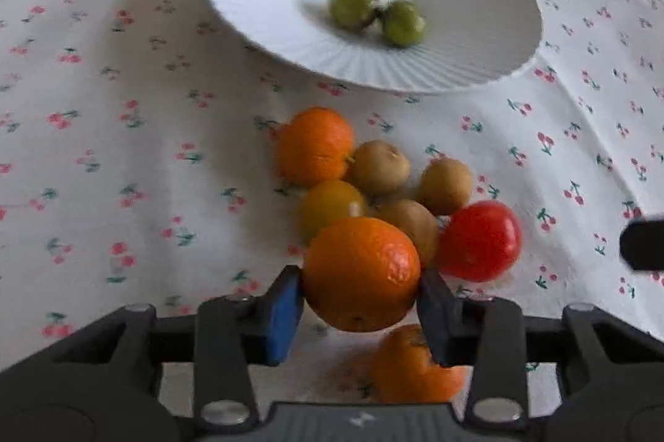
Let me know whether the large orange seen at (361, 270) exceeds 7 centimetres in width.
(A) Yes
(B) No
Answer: (B)
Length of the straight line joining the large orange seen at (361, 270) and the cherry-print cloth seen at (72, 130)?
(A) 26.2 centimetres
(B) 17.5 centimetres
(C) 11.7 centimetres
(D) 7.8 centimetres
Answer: (B)
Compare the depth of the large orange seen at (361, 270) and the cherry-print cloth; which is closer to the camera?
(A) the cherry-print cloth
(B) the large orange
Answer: (B)
